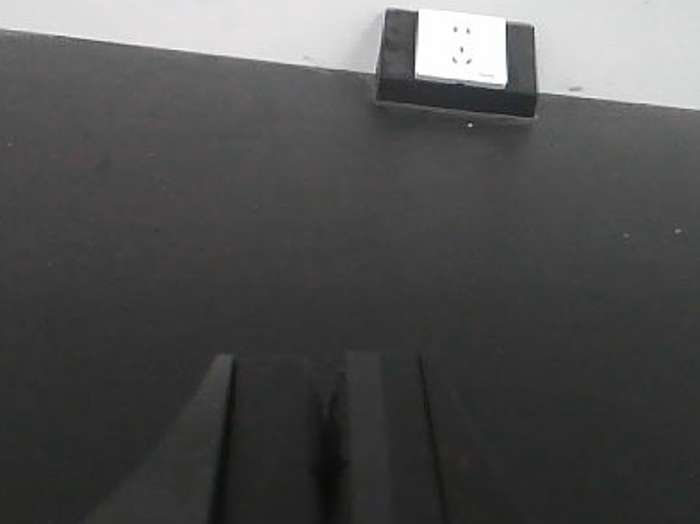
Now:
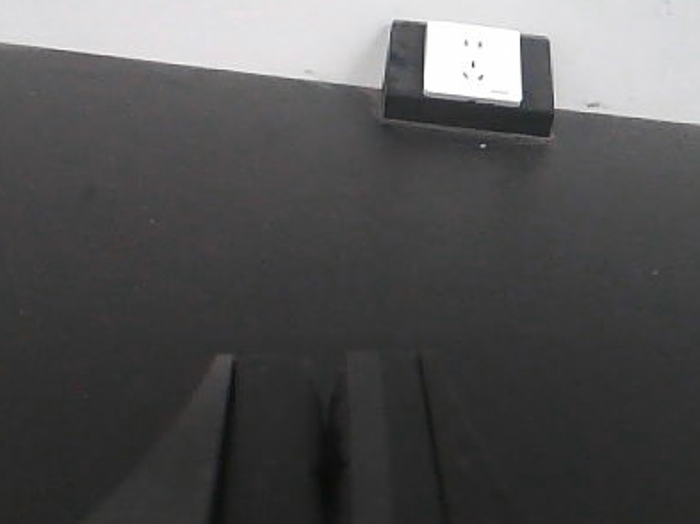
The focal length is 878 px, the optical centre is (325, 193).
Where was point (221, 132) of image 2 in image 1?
[226, 112]
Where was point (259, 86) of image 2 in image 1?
[260, 71]
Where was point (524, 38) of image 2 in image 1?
[510, 25]
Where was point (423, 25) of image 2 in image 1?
[414, 13]
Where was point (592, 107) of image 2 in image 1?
[573, 91]
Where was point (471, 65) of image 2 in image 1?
[459, 50]
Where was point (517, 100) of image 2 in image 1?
[502, 83]
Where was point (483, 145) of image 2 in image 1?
[470, 125]
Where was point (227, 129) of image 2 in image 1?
[231, 109]
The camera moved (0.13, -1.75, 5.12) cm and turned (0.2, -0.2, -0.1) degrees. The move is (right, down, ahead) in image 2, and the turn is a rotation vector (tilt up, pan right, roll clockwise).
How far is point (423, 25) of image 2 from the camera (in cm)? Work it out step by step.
In image 1: (414, 13)
Lens distortion: small
With the camera's turn undone = (414, 13) rotated by (-0.2, 0.2, 0.1) degrees = (417, 16)
Parallax in y = 16 - 25 = -9 px, too small to triangulate
Depth by eye ≈ 81.1 cm
